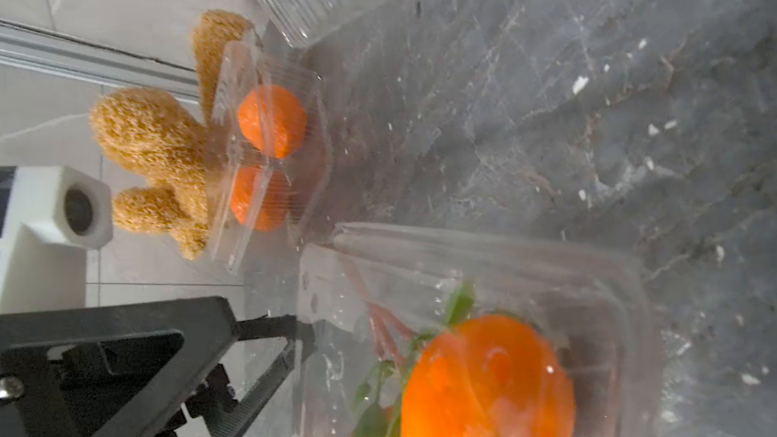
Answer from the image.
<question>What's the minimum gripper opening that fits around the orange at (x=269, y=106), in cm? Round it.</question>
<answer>Looks like 6 centimeters.</answer>
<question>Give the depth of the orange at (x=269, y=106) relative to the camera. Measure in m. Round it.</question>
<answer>0.38 meters.</answer>
